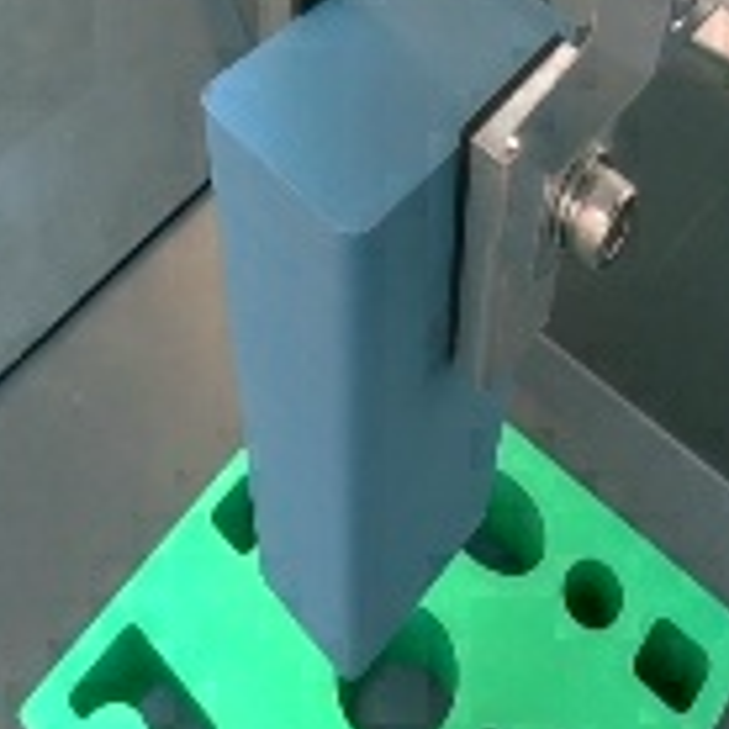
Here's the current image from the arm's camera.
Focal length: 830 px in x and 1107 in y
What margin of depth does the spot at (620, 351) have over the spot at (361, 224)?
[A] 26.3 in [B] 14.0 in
B
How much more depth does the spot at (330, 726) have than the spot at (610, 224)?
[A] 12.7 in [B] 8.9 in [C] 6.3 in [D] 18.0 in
B
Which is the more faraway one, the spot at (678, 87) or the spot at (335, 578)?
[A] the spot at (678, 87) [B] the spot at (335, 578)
A
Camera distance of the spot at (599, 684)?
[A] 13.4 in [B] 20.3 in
A
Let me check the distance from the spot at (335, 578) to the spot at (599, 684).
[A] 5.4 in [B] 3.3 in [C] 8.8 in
C
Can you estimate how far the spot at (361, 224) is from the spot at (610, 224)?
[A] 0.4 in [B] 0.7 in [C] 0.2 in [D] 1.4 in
D
